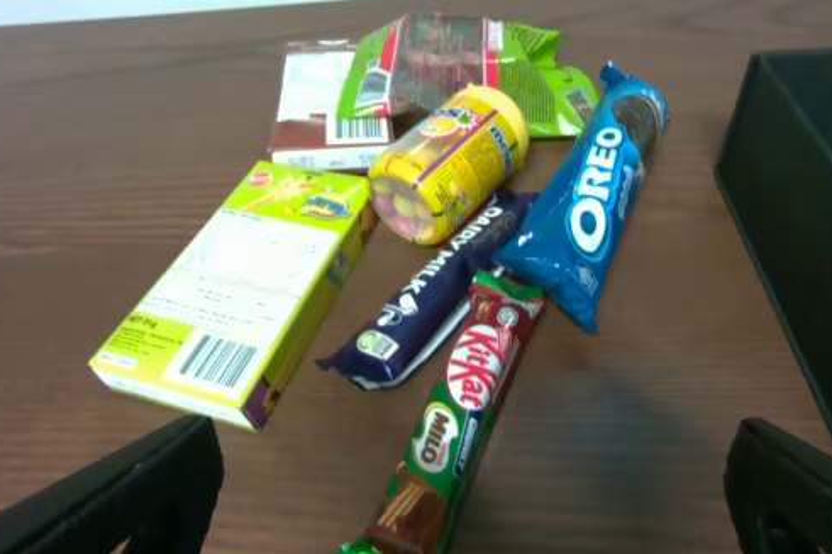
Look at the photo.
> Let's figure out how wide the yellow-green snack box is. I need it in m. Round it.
0.08 m.
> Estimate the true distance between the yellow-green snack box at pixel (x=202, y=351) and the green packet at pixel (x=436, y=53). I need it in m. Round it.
0.26 m.
